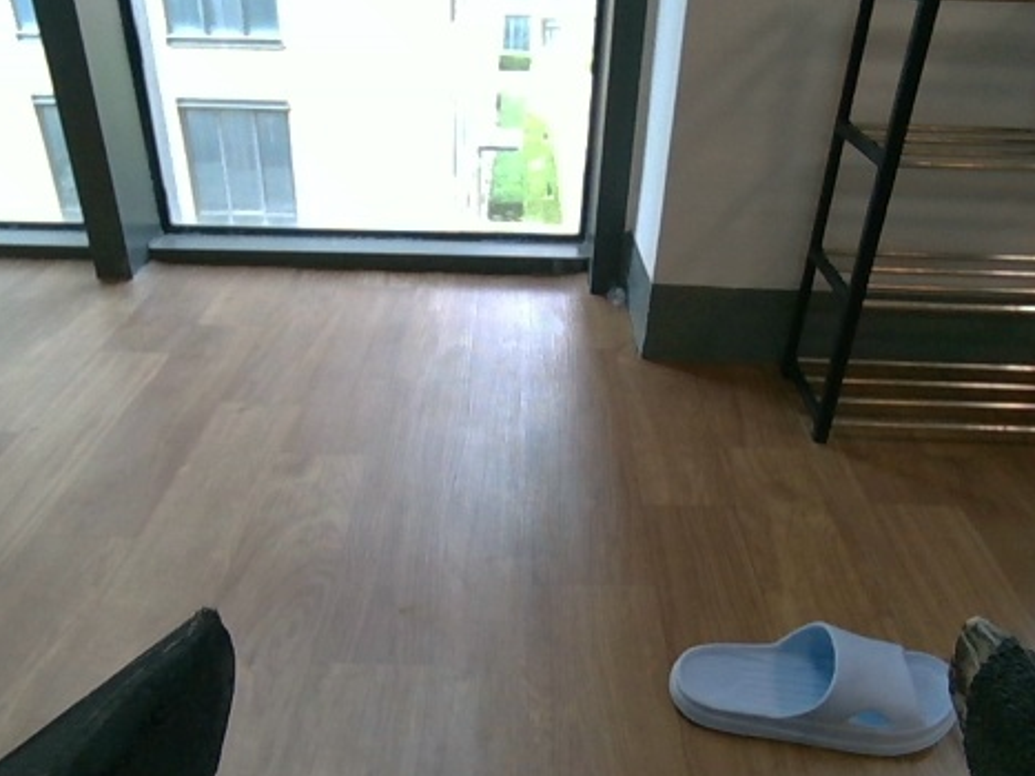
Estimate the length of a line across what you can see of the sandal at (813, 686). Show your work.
Actual size ≈ 10.3 cm
Edge pixels: (805, 744), (824, 623)
Apparent size = √((824 - 805)² + (744 - 623)²) = 122 px
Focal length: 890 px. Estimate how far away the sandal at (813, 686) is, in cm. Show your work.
Distance = focal length × actual size / apparent size = 890 × 10.3 / 122 = 75.1 cm
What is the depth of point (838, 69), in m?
1.108
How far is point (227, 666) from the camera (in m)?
0.100
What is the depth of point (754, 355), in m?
1.320
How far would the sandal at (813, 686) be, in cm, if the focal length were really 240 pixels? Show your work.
Distance = focal length × actual size / apparent size = 240 × 10.3 / 122 = 20.3 cm
